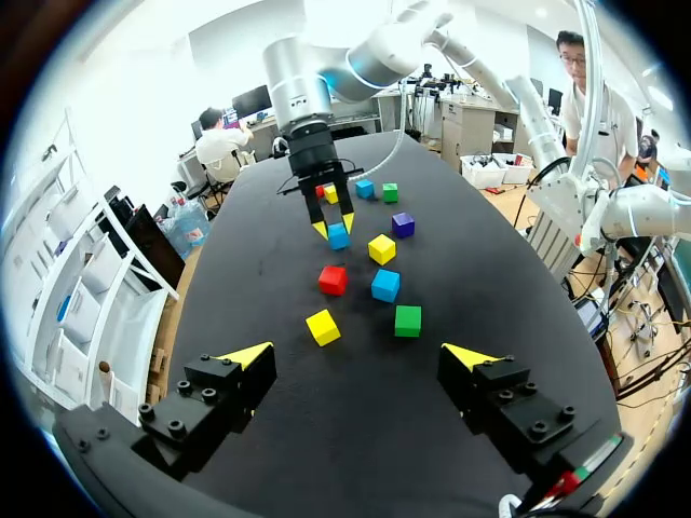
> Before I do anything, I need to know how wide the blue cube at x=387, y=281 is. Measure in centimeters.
Approximately 3.6 cm.
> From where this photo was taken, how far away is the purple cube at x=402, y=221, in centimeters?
The purple cube at x=402, y=221 sits about 37.6 cm away.
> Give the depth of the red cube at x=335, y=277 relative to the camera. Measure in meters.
0.316 m from the camera.
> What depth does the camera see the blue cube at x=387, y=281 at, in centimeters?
Around 30.0 cm.
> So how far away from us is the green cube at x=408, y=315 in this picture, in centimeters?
I'd estimate 26.1 cm.
